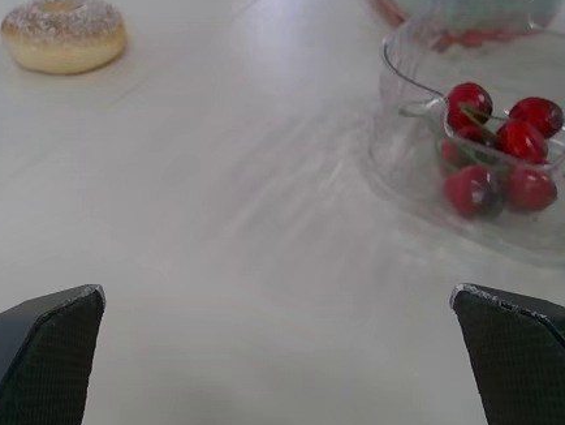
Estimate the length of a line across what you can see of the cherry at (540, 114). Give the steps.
True size: about 3.0 cm
Edge pixels: (518, 102), (561, 126)
Apparent size = sqrt((561 - 518)^2 + (126 - 102)^2) = 49 px
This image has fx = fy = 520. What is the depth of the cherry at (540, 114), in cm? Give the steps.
Distance from the camera = focal length * true size / apparent size = 520 * 3.0 / 49 = 31.8 cm
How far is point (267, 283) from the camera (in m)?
0.250
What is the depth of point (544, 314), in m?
0.075
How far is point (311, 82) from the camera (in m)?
0.375
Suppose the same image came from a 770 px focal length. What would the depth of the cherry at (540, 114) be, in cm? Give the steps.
Distance from the camera = focal length * true size / apparent size = 770 * 3.0 / 49 = 47.1 cm
